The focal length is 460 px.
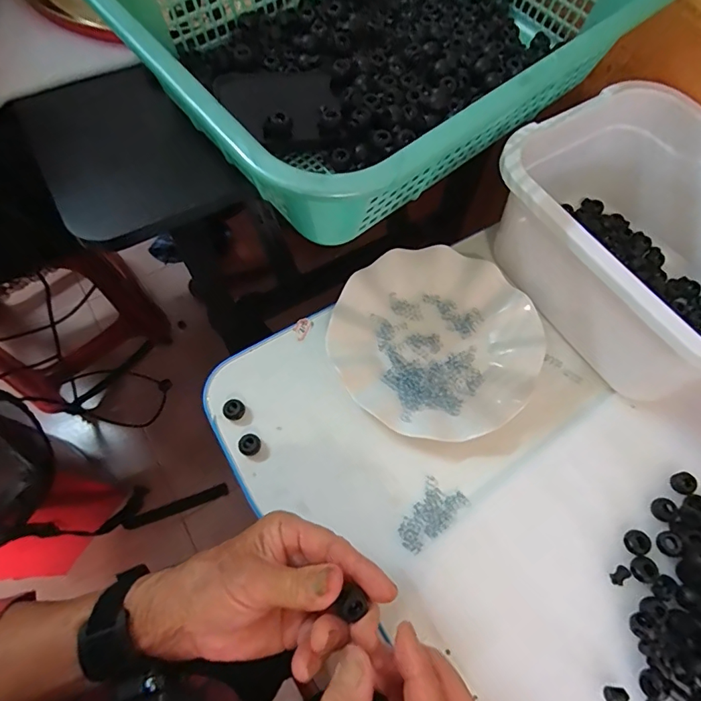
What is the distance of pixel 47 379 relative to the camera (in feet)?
3.137

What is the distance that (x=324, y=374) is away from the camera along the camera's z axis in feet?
1.344

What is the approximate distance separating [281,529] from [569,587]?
0.725ft

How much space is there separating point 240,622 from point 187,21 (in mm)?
463

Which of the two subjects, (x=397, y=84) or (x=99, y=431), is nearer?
(x=397, y=84)

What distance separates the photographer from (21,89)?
1.305ft

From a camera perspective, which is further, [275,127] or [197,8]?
[197,8]

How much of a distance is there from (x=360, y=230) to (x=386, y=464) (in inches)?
7.47

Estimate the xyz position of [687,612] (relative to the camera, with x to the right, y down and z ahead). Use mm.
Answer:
(241, 188, 328)

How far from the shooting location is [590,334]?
0.395 metres

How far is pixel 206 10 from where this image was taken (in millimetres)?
394

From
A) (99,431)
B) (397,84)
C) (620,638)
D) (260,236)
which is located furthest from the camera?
(99,431)

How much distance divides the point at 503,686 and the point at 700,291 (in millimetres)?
391

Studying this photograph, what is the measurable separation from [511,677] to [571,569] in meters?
0.088

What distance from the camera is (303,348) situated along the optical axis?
16.70 inches

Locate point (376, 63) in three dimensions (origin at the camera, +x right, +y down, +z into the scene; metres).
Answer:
(0.022, -0.242, 0.386)

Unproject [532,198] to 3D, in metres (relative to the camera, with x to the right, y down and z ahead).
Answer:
(0.139, -0.116, 0.349)

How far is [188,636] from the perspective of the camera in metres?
0.275

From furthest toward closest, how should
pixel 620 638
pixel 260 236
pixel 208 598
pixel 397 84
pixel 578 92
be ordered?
pixel 260 236, pixel 578 92, pixel 397 84, pixel 620 638, pixel 208 598

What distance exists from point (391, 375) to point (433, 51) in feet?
0.925

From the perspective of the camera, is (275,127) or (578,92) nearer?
(275,127)

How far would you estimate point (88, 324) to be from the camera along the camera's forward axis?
116.4 centimetres

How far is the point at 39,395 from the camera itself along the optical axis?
0.957m
